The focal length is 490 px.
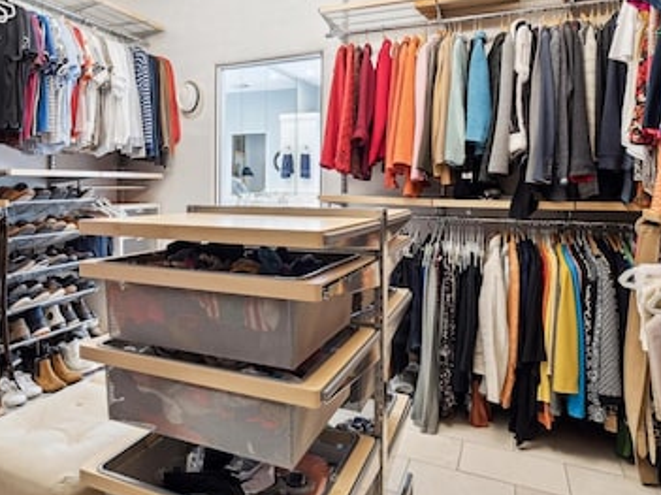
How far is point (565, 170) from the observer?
2170mm

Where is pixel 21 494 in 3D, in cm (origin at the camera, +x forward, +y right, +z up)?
(107, -68, -53)

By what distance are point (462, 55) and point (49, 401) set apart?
2240 mm

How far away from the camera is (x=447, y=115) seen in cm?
236

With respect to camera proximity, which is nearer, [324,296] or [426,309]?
[324,296]

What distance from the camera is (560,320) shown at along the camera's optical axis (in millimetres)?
2205

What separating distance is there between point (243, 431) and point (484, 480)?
1474mm

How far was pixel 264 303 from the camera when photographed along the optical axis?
91 cm

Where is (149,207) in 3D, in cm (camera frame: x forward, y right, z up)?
(355, -138, 31)

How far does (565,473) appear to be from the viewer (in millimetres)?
2179

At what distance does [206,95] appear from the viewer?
3.56 m

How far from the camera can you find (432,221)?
111 inches

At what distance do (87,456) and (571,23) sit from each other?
2.50 meters

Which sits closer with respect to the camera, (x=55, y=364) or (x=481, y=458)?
(x=481, y=458)

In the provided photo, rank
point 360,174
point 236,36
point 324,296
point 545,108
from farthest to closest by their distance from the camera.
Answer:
1. point 236,36
2. point 360,174
3. point 545,108
4. point 324,296

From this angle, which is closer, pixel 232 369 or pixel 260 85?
pixel 232 369

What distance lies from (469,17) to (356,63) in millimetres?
680

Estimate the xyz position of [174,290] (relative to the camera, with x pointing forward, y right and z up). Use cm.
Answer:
(97, -32, -8)

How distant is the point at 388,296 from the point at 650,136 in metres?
1.11

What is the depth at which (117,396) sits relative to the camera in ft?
3.41

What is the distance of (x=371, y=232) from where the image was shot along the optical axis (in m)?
1.09

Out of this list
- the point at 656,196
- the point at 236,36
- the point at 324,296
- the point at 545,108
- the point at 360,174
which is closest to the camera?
the point at 324,296

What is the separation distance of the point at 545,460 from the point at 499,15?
87.2 inches
